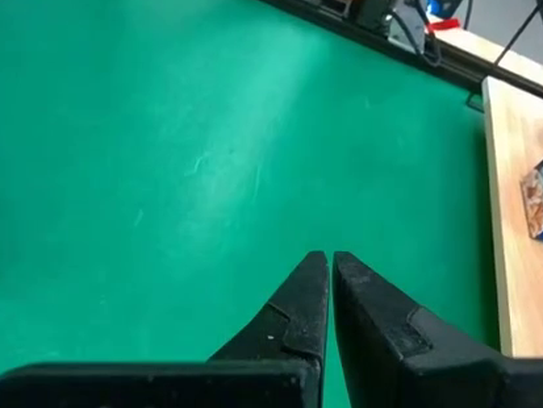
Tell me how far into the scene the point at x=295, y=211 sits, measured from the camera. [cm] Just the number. 36.2
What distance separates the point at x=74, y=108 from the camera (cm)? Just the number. 37.0
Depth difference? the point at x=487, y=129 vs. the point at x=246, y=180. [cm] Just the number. 7.7
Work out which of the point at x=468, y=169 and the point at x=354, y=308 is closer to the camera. point at x=354, y=308
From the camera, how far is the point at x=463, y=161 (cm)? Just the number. 46.2
